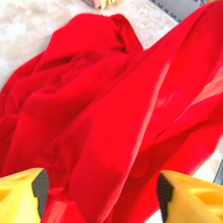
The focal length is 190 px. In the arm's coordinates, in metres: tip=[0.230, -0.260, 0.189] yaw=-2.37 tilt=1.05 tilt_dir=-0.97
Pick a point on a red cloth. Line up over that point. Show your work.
Red cloth: at (108, 114)
Spot straight below the gripper: (60, 209)
Error right in the image ~ 0.002 m
Error up in the image ~ 0.035 m
Image right, in the arm's axes = (cos(yaw), sin(yaw)) = (cos(-2.37), sin(-2.37)) = (-0.717, -0.697)
Image up, in the arm's axes = (-sin(yaw), cos(yaw)) = (0.697, -0.717)
Move = error right * image right + error up * image up = 0.002 * (-0.717, -0.697) + 0.035 * (0.697, -0.717) = (0.023, -0.026) m
Goal = tip + move = (0.230, -0.260) + (0.023, -0.026) = (0.253, -0.286) m
Distance to move = sqrt(0.023**2 + (-0.026)**2) = 0.035 m
Lined up to begin with (within 0.02 m)? 0.035 >= 0.02, so no
